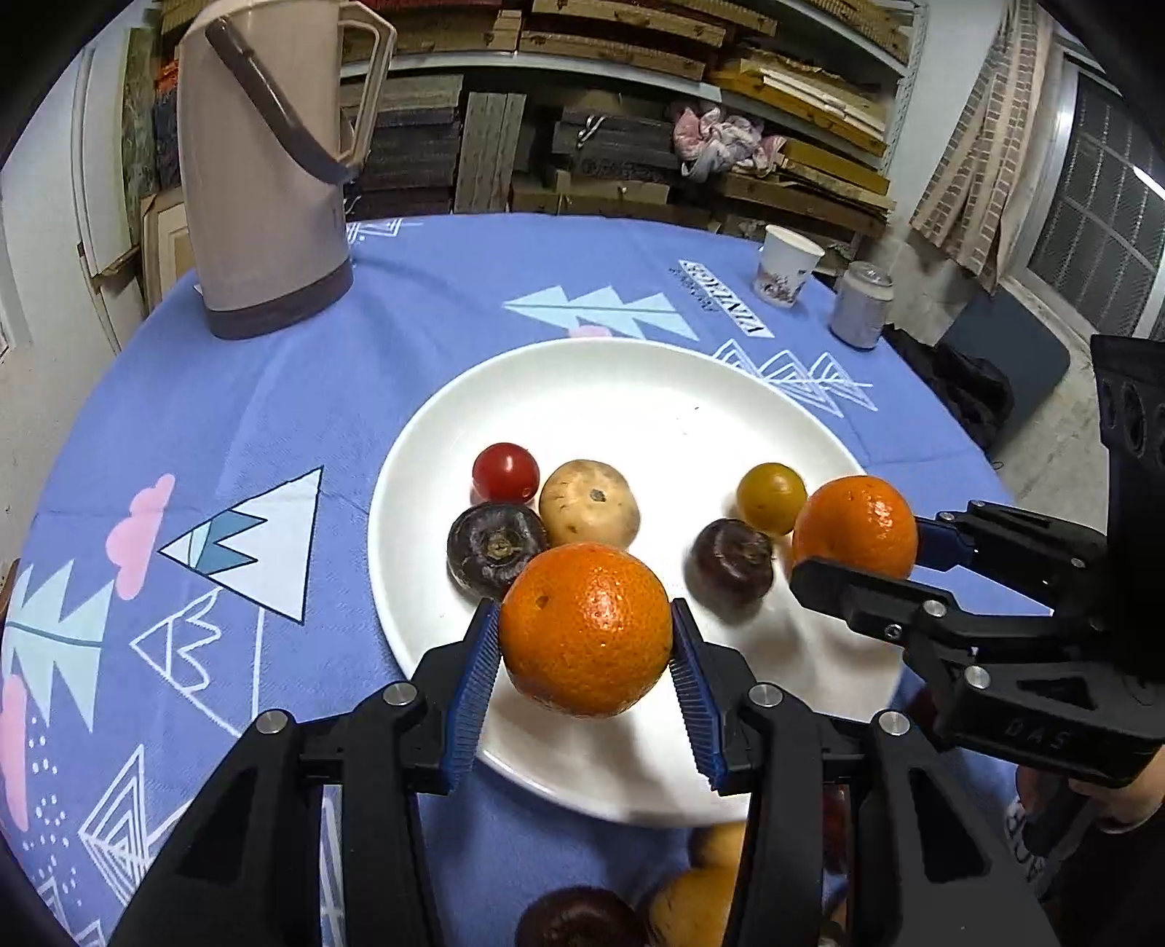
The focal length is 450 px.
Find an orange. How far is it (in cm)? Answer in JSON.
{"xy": [584, 629], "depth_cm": 9.7}
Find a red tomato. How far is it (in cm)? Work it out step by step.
Position in the image: (503, 468)
Edges: (472, 471), (538, 473)
Span in pixels = sqrt((538 - 472)**2 + (473 - 471)**2) = 66 px
Physical span ~ 2.9 cm
Distance = focal length * physical span / span in pixels = 450 * 2.9 / 66 = 19.8 cm
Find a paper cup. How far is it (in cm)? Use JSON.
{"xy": [791, 254], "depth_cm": 40.6}
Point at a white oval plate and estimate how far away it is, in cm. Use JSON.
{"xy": [673, 419], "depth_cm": 27.1}
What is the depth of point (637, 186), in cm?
112.1
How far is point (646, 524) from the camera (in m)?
0.220
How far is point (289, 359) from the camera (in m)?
0.276
